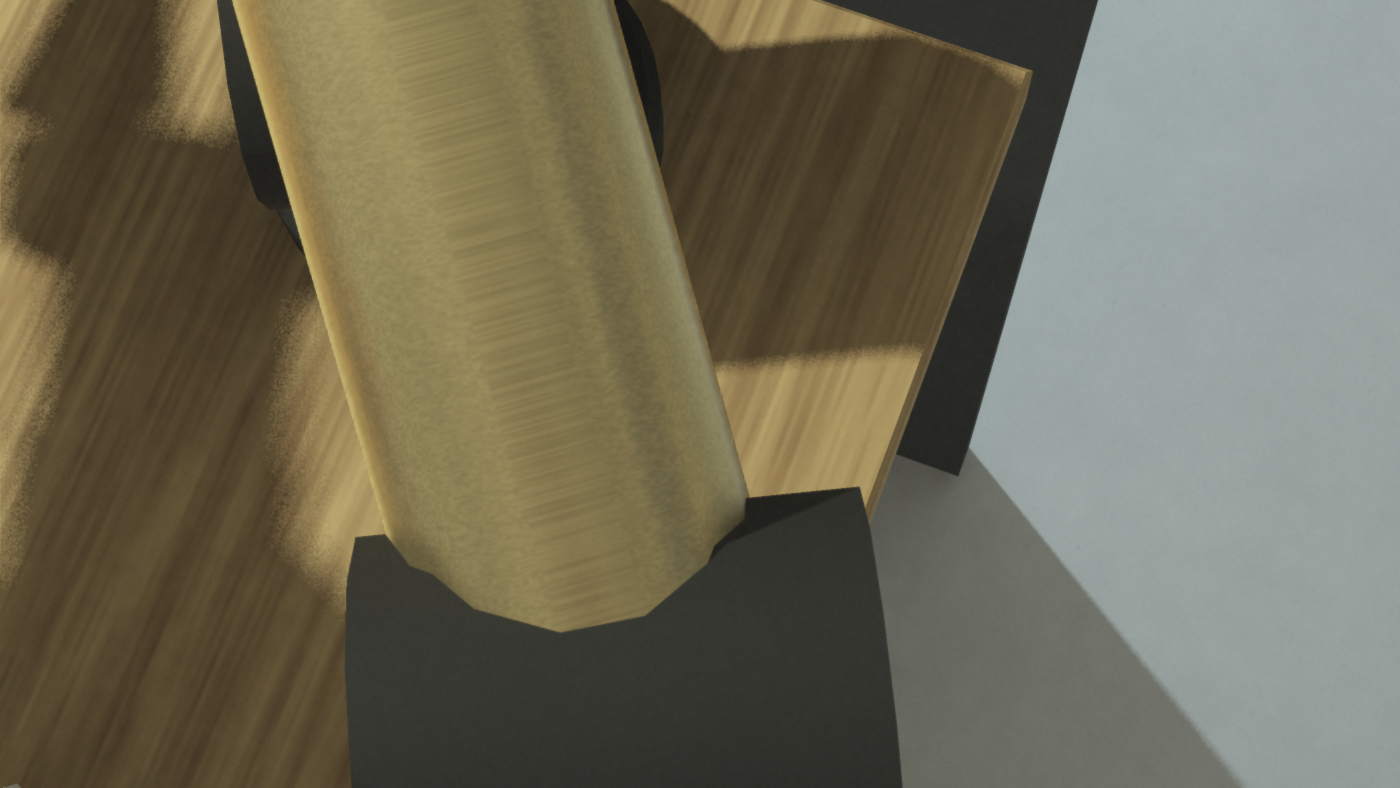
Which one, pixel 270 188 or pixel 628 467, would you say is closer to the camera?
pixel 628 467

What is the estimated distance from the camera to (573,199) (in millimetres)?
532

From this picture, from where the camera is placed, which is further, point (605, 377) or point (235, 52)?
point (235, 52)

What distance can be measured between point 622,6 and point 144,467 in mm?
217

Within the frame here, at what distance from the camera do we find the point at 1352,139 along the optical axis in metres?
1.651

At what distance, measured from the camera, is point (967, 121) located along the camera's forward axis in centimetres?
87.6

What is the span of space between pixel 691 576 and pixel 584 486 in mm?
30

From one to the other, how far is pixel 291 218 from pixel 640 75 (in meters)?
0.122

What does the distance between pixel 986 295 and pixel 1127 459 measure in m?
0.358

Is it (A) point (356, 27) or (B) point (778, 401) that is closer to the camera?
(A) point (356, 27)

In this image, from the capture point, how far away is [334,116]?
0.529 m

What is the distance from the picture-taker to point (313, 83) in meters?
0.531

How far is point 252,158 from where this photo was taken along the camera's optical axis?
753 mm

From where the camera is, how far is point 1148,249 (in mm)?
1634

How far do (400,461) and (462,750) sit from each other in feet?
0.205

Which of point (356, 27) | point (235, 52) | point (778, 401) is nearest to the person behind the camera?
point (356, 27)

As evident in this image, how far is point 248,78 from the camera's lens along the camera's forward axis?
738 millimetres

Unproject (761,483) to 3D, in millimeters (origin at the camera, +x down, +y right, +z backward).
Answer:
(29, 20, -842)

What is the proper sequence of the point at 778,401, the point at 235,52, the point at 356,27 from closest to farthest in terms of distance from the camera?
the point at 356,27, the point at 235,52, the point at 778,401

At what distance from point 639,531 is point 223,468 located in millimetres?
344

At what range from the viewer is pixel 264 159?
0.754 meters

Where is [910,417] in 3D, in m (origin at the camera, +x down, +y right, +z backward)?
(0.014, 0.123, -1.514)

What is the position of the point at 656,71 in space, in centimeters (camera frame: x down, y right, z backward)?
(-10.5, -1.4, -85.0)
